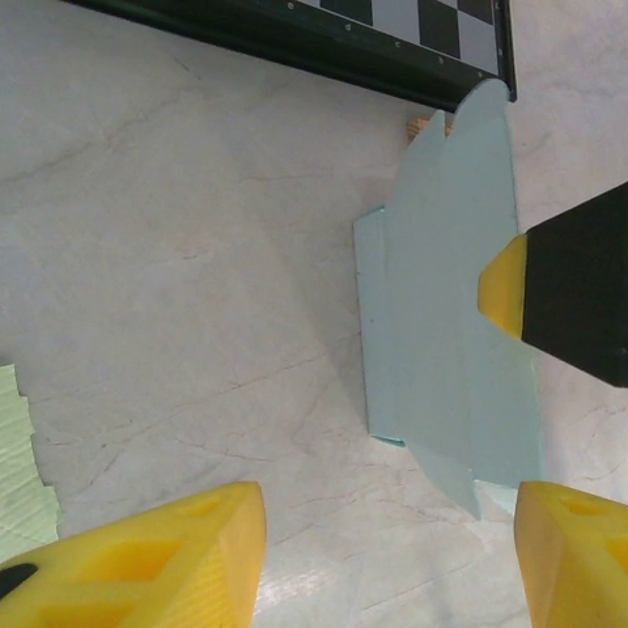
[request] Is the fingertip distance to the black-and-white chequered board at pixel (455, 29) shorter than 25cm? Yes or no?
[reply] No.
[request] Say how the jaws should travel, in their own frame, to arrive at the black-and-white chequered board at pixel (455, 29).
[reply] Right 5.2cm, up 9.8cm, forward 37.0cm.
